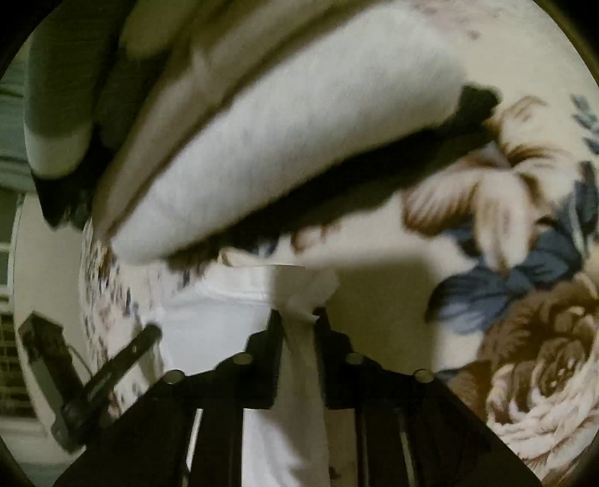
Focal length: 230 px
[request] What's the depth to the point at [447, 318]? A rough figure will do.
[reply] ~11 cm
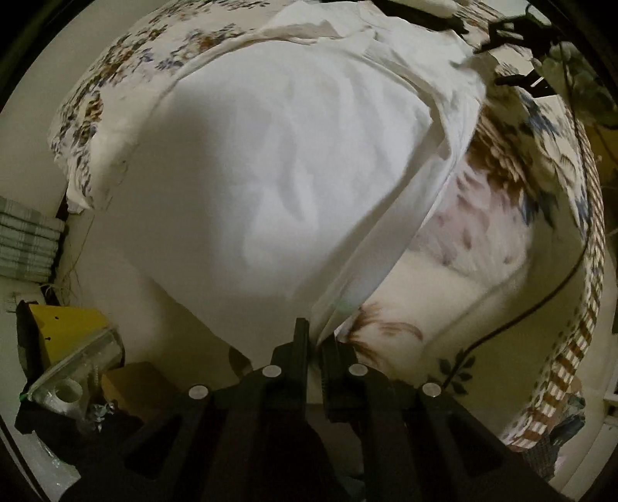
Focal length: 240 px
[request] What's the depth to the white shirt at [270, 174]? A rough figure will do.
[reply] ~21 cm
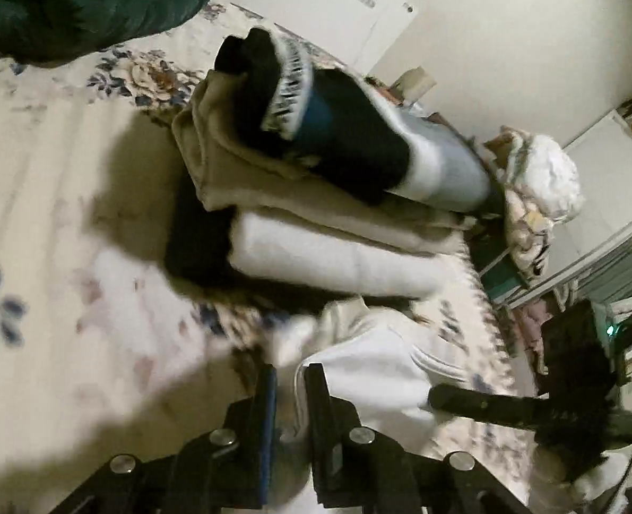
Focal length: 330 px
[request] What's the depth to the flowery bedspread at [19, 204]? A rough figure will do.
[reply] ~17 cm
